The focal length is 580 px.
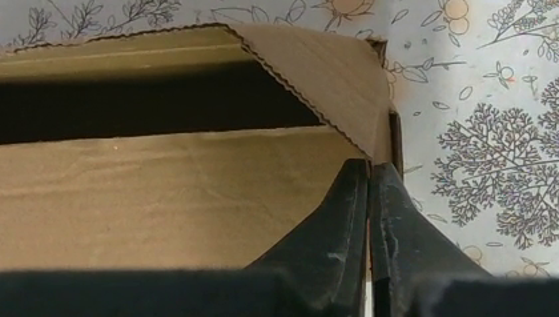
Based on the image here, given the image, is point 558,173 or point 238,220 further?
point 558,173

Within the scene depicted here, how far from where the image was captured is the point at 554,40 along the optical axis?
0.23 metres

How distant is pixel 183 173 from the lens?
170 mm

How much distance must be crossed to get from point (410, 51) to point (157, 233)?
132 mm

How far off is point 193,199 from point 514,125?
0.15 m

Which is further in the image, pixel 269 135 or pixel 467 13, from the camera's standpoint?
pixel 467 13

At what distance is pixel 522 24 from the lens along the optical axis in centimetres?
23.3

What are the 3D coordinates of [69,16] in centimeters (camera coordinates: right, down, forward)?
(-8.7, -6.1, 25.5)

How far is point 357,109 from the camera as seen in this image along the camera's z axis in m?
0.15

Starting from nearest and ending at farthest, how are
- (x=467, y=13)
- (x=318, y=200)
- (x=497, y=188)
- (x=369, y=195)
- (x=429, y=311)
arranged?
(x=429, y=311)
(x=369, y=195)
(x=318, y=200)
(x=467, y=13)
(x=497, y=188)

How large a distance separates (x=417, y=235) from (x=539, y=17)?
18.0cm

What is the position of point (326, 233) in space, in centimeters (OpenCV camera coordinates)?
(0.8, 1.2, 9.7)

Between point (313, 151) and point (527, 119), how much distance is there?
0.13 metres

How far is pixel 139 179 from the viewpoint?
0.17 meters

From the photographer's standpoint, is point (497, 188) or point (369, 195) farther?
point (497, 188)

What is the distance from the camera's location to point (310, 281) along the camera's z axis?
0.255 feet

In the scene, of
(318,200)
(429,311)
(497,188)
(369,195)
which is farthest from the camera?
(497,188)

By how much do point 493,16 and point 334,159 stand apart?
121mm

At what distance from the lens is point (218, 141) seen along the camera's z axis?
0.17m

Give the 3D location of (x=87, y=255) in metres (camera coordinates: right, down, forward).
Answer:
(-0.054, 0.027, 0.177)

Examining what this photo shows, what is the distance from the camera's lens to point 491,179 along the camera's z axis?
0.26 meters

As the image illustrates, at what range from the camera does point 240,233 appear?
170mm
